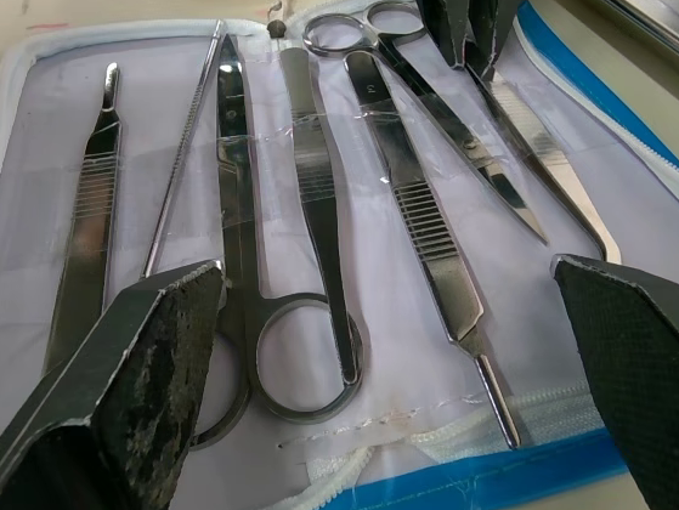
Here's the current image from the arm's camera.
**How far is the spot at pixel <621, 224> from me, looking through this camera? Answer in mm. Answer in a sentence.**
Relative to the camera, the spot at pixel <621, 224> sits at a depth of 109mm.

**The instruments located at <318, 239> and the spot at pixel <283, 9>: which is further from the camera? Answer in a sentence.**
Of the instruments located at <318, 239> and the spot at pixel <283, 9>, the camera is farther from the spot at pixel <283, 9>.

**Identify the one closer to the camera: the spot at pixel <84, 177> or the spot at pixel <162, 481>. Answer in a sentence.**
From the camera's viewpoint, the closer of the spot at pixel <84, 177> and the spot at pixel <162, 481> is the spot at pixel <162, 481>.

**Estimate the distance from the camera to the spot at pixel <496, 237>. Answer in mm. Answer in a sentence.**
The depth of the spot at pixel <496, 237> is 110mm.

**For this image, is the spot at pixel <289, 275> less than 50mm away from the camera?**
no

**I want to know how far the spot at pixel <566, 224> is from the camera. Answer in mm. Answer in a sentence.**
The spot at pixel <566, 224> is at a depth of 111mm.

